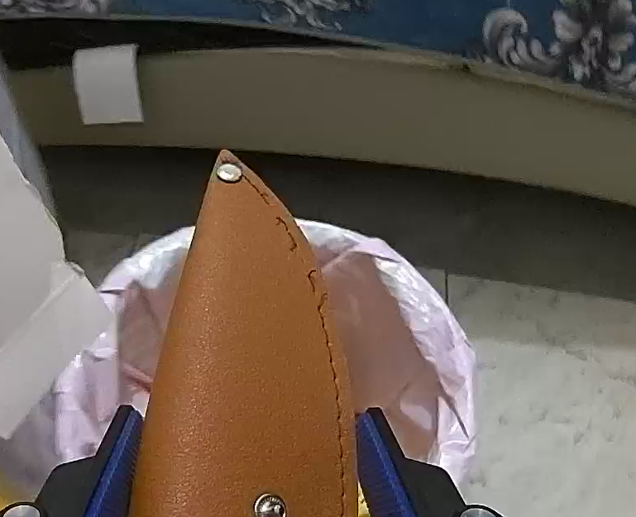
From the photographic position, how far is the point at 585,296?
2.298 ft

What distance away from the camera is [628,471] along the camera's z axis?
533 mm

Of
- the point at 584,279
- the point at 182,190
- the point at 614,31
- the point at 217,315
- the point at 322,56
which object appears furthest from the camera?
the point at 182,190

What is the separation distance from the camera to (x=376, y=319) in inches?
15.14

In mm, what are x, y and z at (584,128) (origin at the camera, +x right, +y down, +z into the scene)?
(326, -160, 546)

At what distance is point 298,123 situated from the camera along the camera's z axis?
608 mm

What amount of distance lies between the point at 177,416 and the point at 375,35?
45.8 cm

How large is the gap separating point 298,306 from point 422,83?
0.474m

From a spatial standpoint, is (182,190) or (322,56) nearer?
(322,56)

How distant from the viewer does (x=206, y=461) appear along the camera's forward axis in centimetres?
10.0

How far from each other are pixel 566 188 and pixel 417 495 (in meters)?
0.649

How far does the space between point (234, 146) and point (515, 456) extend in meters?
0.522

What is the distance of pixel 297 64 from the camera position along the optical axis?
54.1 centimetres

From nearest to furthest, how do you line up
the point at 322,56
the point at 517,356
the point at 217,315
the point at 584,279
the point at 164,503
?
1. the point at 164,503
2. the point at 217,315
3. the point at 322,56
4. the point at 517,356
5. the point at 584,279

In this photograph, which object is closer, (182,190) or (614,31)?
(614,31)

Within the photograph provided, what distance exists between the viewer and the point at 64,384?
11.54 inches

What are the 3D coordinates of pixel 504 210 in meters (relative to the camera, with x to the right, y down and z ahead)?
(0.308, -0.081, 0.800)

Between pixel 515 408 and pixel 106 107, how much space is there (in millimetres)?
628

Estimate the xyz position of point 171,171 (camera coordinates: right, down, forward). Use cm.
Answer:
(-24.2, -14.8, 82.4)

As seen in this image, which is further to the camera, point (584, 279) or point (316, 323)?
point (584, 279)

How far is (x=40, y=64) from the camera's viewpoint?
541 mm

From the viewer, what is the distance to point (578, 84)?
0.476 meters

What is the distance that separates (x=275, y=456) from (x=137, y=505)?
32 mm
